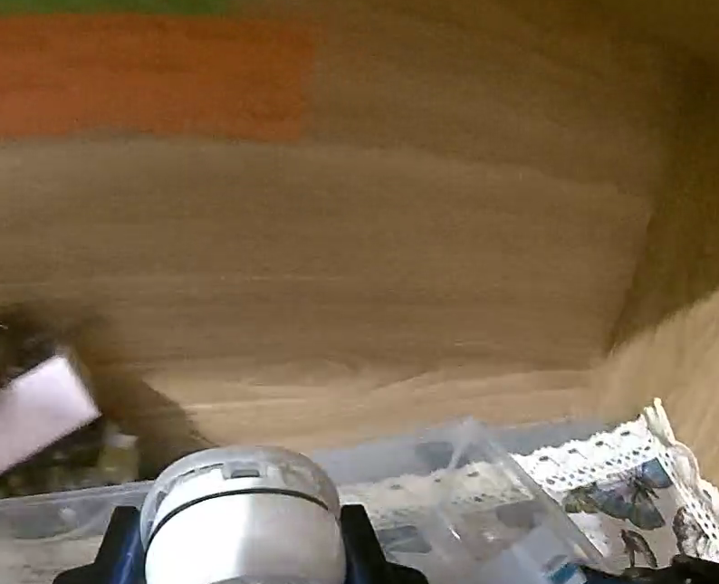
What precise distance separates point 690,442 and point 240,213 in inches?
14.95

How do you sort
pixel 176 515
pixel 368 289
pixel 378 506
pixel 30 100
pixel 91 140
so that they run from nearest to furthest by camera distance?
1. pixel 176 515
2. pixel 30 100
3. pixel 91 140
4. pixel 378 506
5. pixel 368 289

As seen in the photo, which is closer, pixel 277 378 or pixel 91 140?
pixel 91 140

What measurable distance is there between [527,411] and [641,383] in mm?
108

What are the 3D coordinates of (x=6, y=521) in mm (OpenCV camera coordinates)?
(-139, 90, 175)

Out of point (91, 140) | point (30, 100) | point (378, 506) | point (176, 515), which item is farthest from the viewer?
point (378, 506)

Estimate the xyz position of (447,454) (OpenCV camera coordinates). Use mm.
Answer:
(53, 91, 307)

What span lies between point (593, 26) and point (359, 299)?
257 millimetres

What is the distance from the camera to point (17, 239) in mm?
245

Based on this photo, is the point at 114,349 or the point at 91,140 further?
the point at 114,349

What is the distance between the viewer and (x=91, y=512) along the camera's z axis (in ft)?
0.664

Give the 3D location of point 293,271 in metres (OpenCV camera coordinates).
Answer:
(-0.038, -0.012, 0.323)

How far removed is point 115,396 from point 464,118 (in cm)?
27.0

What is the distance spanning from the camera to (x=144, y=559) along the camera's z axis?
0.091 m

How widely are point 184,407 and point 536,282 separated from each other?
270 millimetres

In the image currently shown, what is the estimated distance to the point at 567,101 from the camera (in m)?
0.352

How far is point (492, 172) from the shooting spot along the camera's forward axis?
1.155ft

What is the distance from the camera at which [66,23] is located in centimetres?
21.4

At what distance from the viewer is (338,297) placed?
1.130 feet

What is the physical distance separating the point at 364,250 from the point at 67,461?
20.7cm

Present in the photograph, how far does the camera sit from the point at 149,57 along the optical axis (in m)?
0.240

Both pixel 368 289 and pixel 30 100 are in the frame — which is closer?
pixel 30 100

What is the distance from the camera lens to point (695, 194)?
38.8cm
